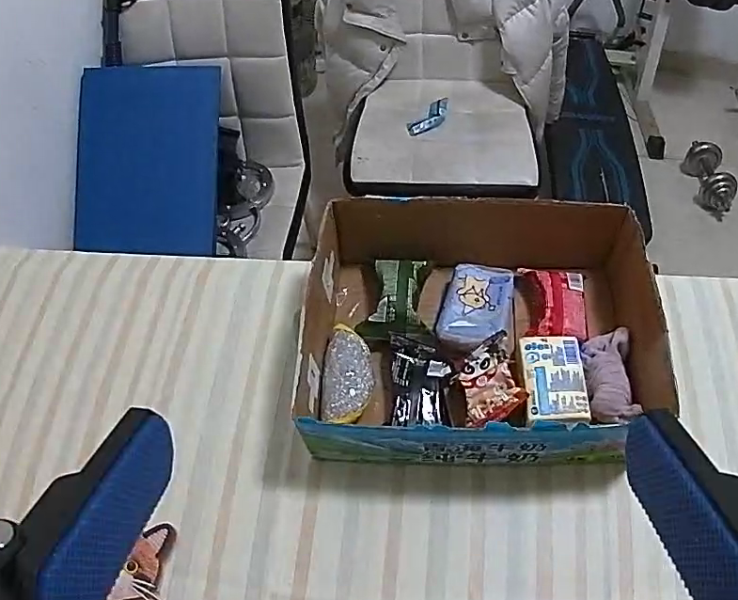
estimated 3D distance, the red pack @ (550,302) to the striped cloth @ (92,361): 51.3 cm
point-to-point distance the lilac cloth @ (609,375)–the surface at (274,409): 33.1 cm
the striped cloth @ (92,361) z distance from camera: 62.1 cm
